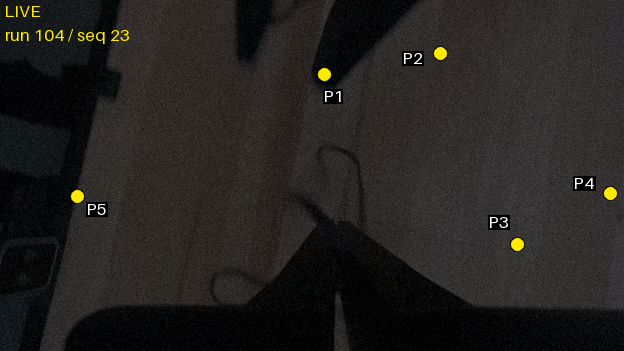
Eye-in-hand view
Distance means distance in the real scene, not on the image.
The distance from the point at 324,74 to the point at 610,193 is 10.6 inches.
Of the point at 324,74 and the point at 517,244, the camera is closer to the point at 324,74.
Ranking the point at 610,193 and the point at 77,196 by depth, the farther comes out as the point at 77,196.
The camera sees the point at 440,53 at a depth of 10.3 inches.
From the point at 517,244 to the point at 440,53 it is 6.1 inches.
